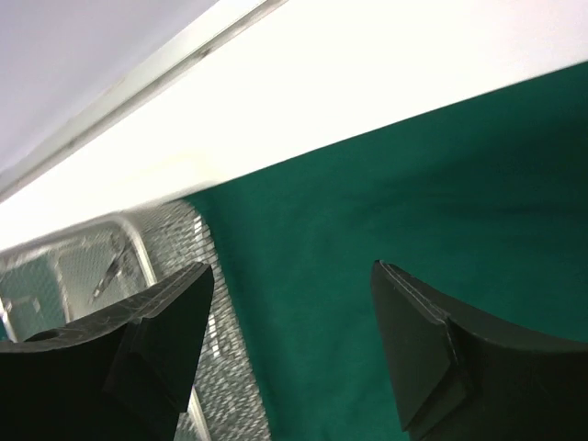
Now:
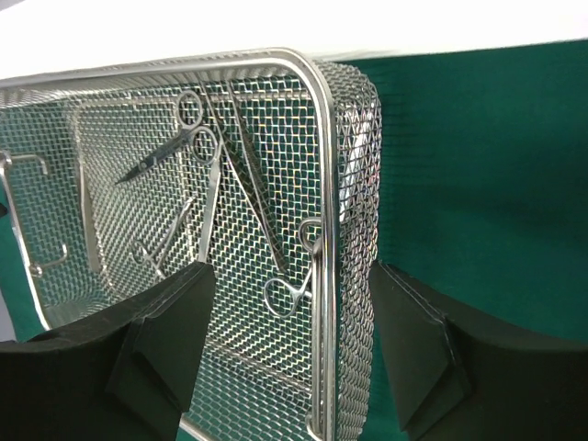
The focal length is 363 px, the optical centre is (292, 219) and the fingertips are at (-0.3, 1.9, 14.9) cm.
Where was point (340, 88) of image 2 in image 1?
[157, 220]
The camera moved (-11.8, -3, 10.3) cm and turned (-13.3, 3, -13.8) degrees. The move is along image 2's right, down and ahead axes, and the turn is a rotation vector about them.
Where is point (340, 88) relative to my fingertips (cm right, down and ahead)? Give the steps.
Match in image 1: (157, 220)
Lens distortion: small
Corrected for the turn = (157, 220) rotated by (13.3, -3, 13.8) degrees = (144, 97)
Shift in x = 144 - 340 = -196 px
Pixels from centre = 144 - 292 = -148 px
Depth = (focal length * move right - pixels from centre * move ahead) / shift = (363 * (-11.8) - (-148) * 10.3) / (-196) = (-4283.4 - (-1524.4)) / (-196) = -2759 / (-196) = 14.1 cm
Right of the camera = (x - centre x) * depth / focal length = (340 - 292) * 14.1 / 363 = 1.9 cm
Down from the camera = (y - centre y) * depth / focal length = (88 - 219) * 14.1 / 363 = -5.1 cm
Offset = (right, down, depth) - fingertips = (1.9, -5.1, 14.1) - (-0.3, 1.9, 14.9) = (2.2, -7.0, -0.8) cm
Would closing now pinch that exact spot? no
